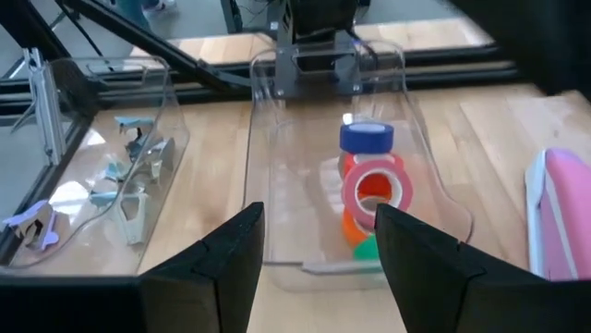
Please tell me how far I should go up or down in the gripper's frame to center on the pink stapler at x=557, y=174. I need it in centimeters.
Down by 5.0 centimeters.
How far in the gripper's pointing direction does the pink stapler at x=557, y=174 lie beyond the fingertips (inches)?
Roughly 6.4 inches.
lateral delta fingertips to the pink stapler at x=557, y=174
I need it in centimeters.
Right by 23.7 centimeters.
